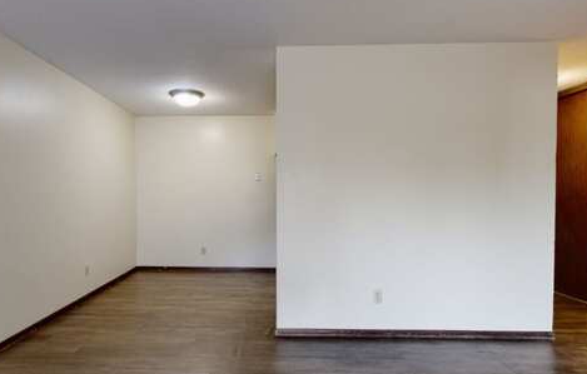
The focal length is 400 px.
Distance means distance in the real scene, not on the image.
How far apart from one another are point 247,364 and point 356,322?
109 centimetres

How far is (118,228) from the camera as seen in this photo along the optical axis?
17.5ft

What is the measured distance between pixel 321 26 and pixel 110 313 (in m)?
3.32

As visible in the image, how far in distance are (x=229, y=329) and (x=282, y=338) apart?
19.5 inches

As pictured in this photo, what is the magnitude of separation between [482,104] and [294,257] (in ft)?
6.57

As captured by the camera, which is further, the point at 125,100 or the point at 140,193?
the point at 140,193

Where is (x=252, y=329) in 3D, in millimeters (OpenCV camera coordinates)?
(-377, 1278, 3504)

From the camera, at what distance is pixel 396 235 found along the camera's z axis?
3.47 m

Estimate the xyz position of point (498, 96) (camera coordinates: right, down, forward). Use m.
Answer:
(1.67, -0.73, 3.51)

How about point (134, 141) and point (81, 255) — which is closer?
point (81, 255)

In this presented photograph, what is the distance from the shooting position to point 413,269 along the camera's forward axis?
3477 millimetres

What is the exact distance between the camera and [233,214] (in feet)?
20.4

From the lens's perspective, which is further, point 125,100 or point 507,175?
point 125,100

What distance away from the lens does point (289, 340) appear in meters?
3.28

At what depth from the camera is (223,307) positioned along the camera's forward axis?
417cm

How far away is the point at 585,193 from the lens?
4770 millimetres

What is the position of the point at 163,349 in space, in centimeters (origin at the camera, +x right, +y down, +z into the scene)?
(-102, 127, 298)

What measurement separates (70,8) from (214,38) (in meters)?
1.04

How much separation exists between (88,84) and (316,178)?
9.39 ft

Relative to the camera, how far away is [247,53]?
11.5 feet

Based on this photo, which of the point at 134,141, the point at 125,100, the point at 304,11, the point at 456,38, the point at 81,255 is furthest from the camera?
the point at 134,141

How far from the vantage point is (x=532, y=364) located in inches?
116

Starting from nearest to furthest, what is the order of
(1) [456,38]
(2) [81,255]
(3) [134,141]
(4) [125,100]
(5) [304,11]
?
1. (5) [304,11]
2. (1) [456,38]
3. (2) [81,255]
4. (4) [125,100]
5. (3) [134,141]
